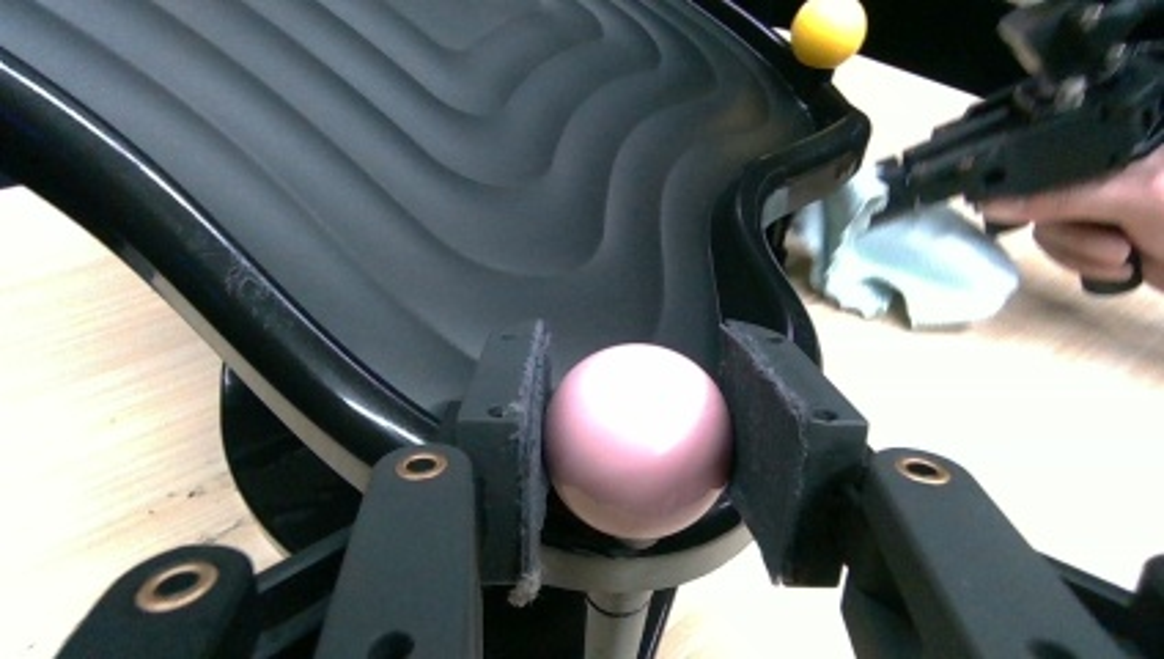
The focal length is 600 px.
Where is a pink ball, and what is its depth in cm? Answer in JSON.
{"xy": [632, 437], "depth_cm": 8.6}
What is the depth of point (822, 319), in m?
0.319
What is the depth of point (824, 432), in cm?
7.2
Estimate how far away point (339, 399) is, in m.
0.103
